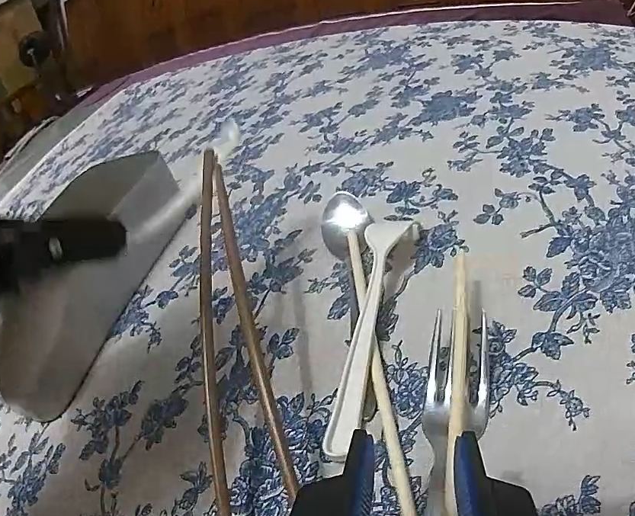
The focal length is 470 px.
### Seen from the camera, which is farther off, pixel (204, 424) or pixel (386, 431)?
Pixel (204, 424)

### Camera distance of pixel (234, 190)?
About 370mm

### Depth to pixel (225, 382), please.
About 229mm

